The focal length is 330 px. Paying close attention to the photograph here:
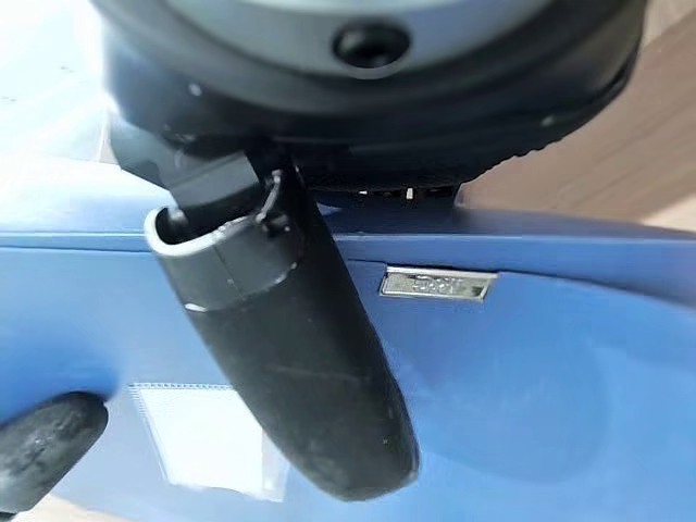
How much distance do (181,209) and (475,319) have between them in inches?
3.41

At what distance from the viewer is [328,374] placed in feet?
0.249

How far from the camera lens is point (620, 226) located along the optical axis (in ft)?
0.311

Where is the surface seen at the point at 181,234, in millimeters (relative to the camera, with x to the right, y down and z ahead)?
(-36, -8, 71)

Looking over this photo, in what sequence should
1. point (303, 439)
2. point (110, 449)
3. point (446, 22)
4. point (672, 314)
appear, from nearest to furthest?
point (446, 22) < point (303, 439) < point (672, 314) < point (110, 449)

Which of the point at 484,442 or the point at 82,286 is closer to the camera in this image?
the point at 82,286

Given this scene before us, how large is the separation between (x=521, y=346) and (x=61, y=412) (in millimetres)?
172

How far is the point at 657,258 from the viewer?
0.096 m

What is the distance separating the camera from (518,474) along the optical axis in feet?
0.546

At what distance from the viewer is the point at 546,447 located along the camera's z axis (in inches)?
6.29

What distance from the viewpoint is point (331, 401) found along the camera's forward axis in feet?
0.261

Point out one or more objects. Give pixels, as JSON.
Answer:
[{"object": "metal tag", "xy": [437, 285]}]

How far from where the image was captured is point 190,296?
67mm

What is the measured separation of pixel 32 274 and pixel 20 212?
2.6 centimetres

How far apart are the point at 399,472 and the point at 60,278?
119 millimetres

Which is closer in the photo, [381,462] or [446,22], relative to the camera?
[446,22]

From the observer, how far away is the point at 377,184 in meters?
0.087

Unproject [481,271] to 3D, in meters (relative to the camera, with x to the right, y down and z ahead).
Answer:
(0.036, 0.000, 0.090)
